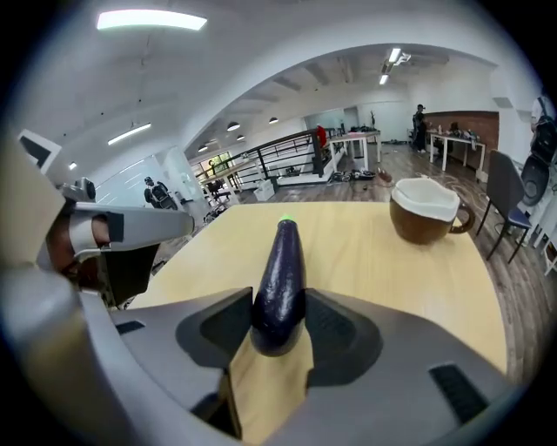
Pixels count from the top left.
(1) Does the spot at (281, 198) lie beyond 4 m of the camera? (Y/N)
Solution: N
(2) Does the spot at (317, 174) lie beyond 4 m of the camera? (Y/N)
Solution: N
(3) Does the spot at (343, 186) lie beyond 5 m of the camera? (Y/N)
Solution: N
